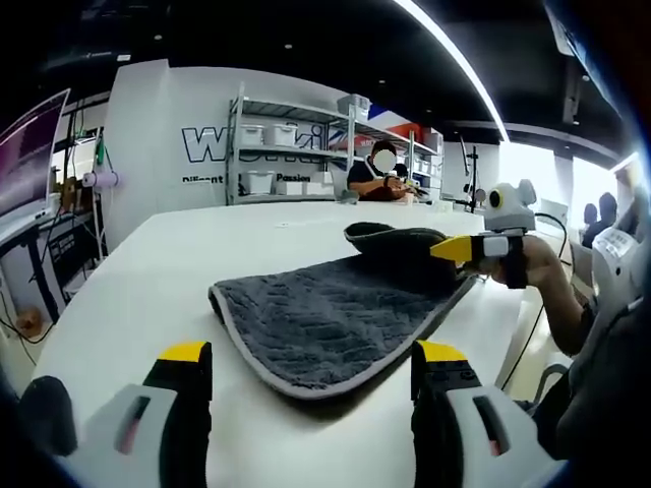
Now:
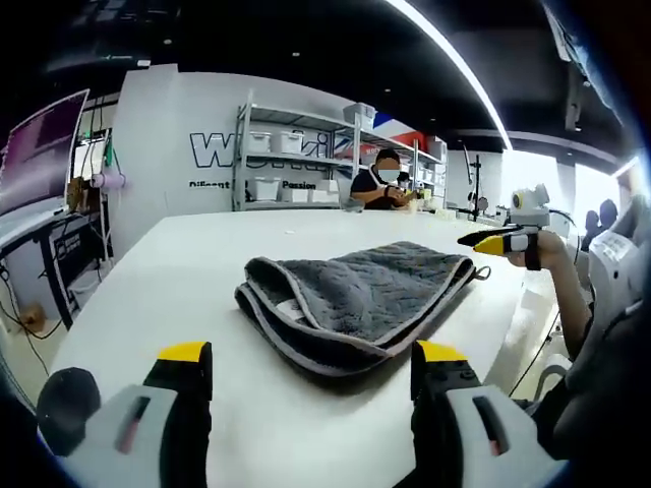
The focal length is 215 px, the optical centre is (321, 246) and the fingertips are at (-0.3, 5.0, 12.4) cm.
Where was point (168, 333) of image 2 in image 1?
[146, 339]
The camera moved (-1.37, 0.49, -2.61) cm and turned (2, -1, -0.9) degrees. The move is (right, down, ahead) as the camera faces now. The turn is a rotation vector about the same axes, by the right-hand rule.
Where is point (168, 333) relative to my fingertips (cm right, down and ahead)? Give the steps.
Same point in image 1: (146, 339)
Lens distortion: too large to triangulate
Depth by eye ≈ 17.0 cm
Right of the camera ≈ -16.2 cm
Down from the camera ≈ 9.3 cm
From the fingertips = (right, down, depth) - fingertips = (-16.2, 9.3, 17.0) - (-0.3, 5.0, 12.4) = (-15.9, 4.3, 4.6) cm
If I closed now, would that point be between the fingertips? no
